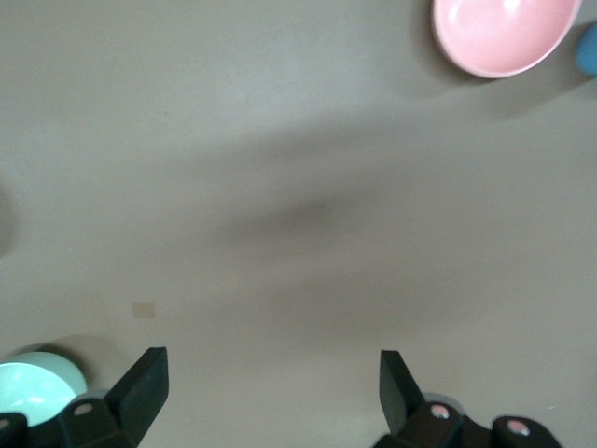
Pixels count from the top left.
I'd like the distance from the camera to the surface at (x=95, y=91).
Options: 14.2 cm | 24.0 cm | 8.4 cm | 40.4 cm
40.4 cm
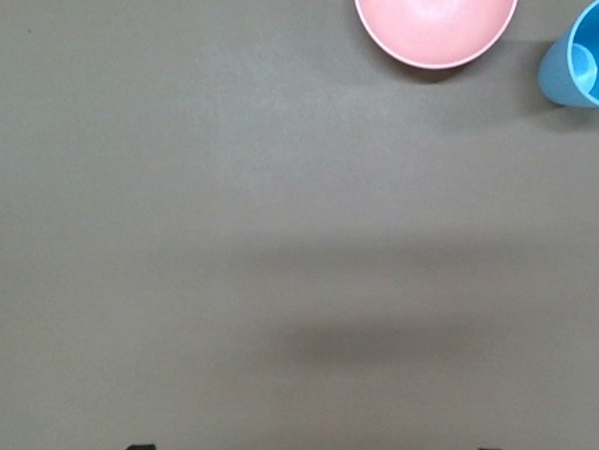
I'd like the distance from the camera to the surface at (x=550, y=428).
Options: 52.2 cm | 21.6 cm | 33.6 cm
52.2 cm
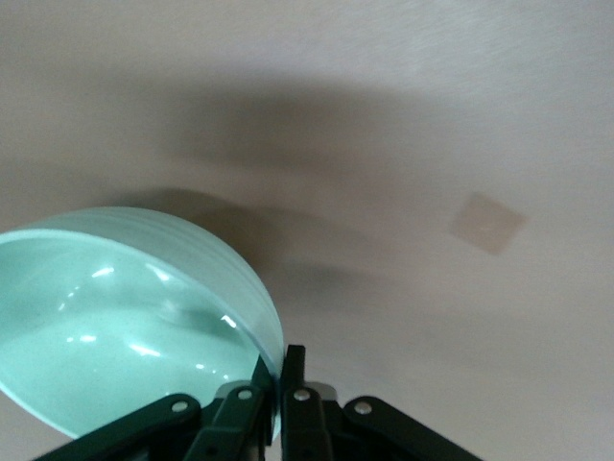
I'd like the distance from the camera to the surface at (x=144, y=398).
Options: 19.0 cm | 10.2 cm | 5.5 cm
19.0 cm
